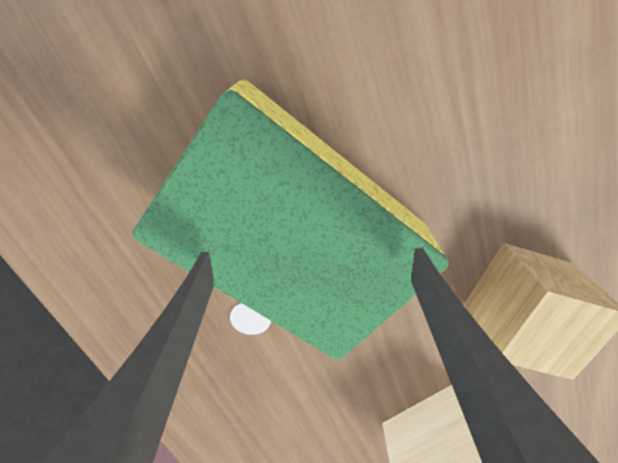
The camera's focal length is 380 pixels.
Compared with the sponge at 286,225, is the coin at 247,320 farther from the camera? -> Yes
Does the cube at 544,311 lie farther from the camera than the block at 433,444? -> No
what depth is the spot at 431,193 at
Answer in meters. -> Roughly 0.185 m
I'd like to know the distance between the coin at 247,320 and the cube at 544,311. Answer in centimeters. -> Roughly 14.7 cm
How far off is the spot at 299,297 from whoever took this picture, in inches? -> Roughly 6.7 in
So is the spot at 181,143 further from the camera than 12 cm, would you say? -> Yes
